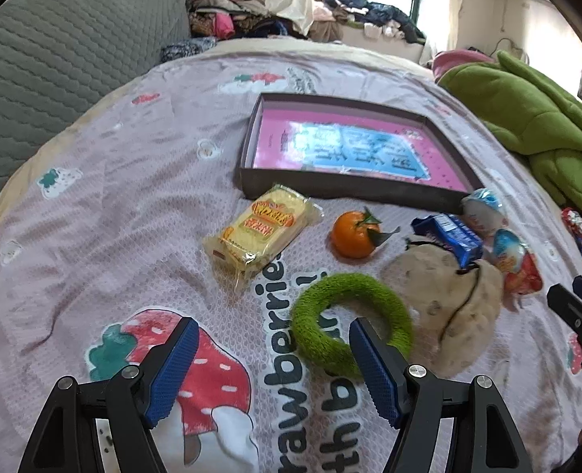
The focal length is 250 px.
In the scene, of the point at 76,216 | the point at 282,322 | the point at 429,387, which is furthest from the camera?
the point at 76,216

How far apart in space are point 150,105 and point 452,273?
0.54 metres

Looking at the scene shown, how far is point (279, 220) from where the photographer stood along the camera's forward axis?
18.6 cm

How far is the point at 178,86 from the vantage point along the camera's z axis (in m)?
0.46

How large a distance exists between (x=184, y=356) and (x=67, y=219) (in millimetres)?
246

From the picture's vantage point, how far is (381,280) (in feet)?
0.59

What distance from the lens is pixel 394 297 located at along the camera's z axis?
150mm

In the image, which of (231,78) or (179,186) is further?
(231,78)

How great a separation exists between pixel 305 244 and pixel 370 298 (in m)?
0.07

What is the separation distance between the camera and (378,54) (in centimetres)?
109.9

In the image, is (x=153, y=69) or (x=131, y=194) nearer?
(x=131, y=194)

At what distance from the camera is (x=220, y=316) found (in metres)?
0.15

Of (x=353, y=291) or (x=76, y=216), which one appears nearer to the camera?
(x=353, y=291)

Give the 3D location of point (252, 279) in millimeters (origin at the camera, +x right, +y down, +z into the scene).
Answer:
(-28, 31, 177)

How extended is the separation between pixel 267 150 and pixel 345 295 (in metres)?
0.20

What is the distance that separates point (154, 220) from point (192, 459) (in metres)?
0.19

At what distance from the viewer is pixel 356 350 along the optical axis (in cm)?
10.4

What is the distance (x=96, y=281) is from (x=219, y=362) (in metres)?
0.12

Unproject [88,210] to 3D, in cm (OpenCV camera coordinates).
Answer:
(-22.3, -3.5, 20.9)

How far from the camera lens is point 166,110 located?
1.213 ft

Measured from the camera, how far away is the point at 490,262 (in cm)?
19.7

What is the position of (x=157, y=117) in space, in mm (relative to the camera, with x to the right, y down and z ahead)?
(-226, -211, 351)

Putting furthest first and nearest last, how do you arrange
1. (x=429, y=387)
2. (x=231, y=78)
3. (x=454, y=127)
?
1. (x=231, y=78)
2. (x=454, y=127)
3. (x=429, y=387)
